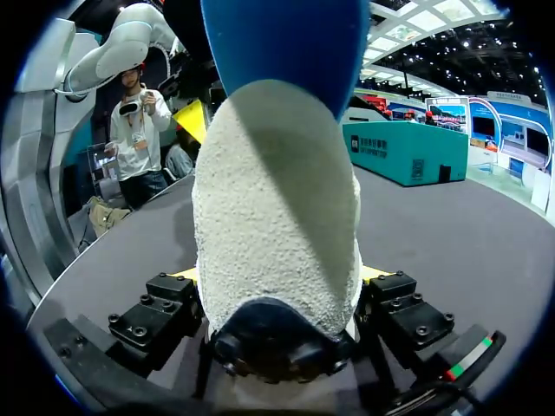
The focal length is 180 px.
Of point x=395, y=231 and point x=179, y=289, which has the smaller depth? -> Point x=179, y=289.
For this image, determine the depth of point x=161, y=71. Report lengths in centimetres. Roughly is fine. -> 188 cm.
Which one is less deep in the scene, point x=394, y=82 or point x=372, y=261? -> Point x=372, y=261.
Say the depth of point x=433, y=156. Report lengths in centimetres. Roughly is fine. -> 31 cm.
